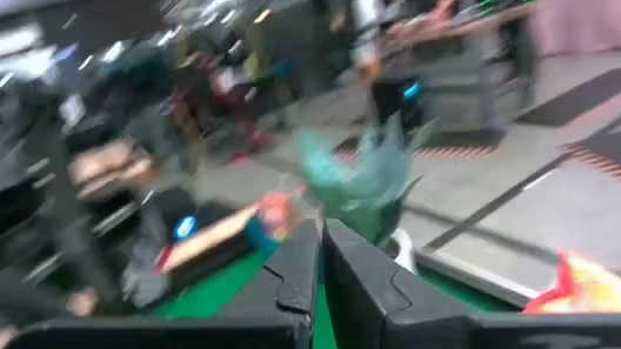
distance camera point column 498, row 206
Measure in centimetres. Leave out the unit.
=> 212.5
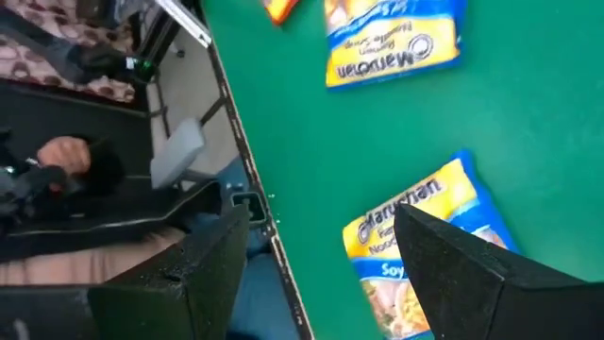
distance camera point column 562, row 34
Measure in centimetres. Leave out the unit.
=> 20.4
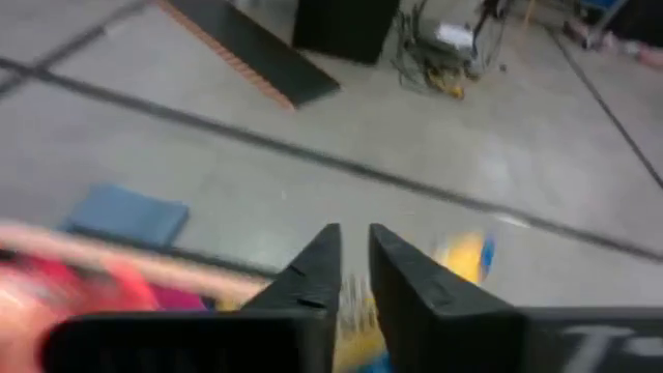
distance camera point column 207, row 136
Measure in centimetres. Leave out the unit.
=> 148.5
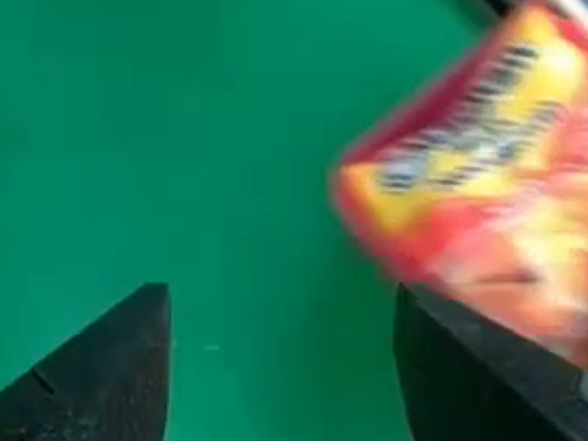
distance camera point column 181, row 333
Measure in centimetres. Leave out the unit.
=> 33.8
